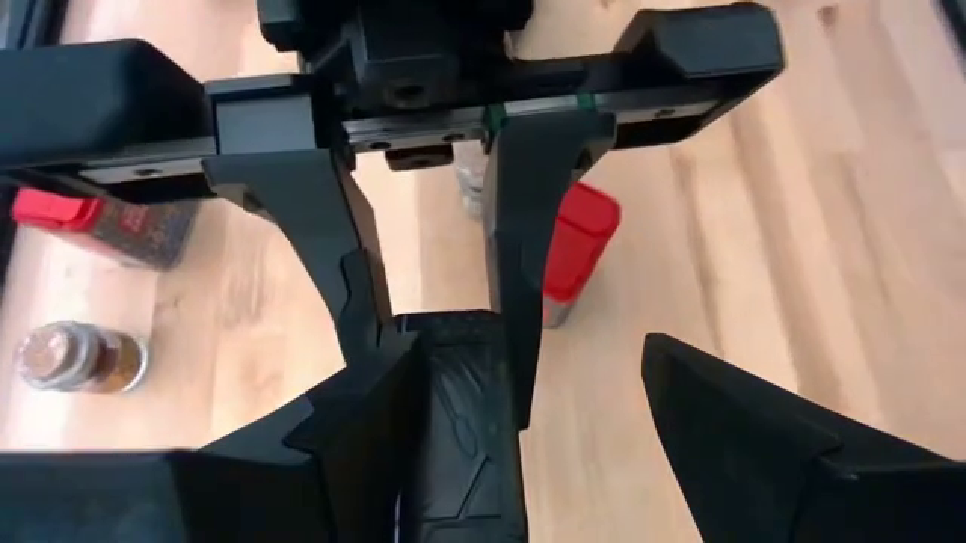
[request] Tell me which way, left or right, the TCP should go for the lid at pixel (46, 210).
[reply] Left
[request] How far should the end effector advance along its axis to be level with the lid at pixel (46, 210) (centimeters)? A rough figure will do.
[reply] Approx. 17 cm
